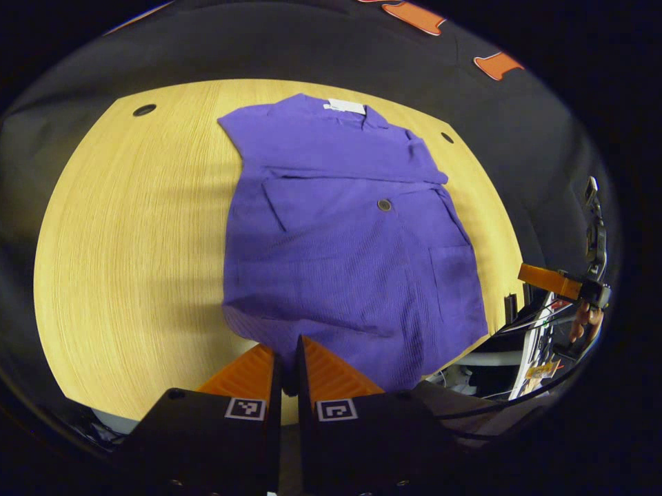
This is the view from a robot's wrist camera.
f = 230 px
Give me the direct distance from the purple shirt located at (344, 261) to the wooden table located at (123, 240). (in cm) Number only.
29.6
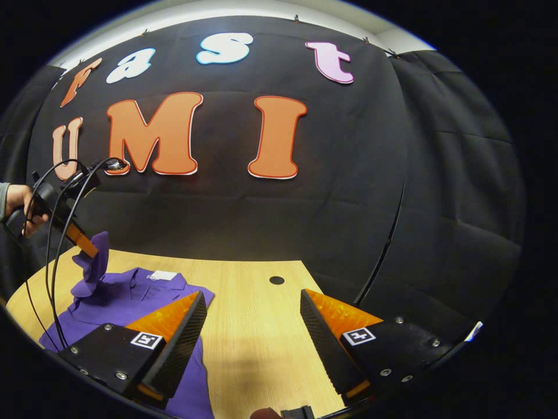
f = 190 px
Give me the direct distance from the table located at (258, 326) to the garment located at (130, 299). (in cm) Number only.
35.5
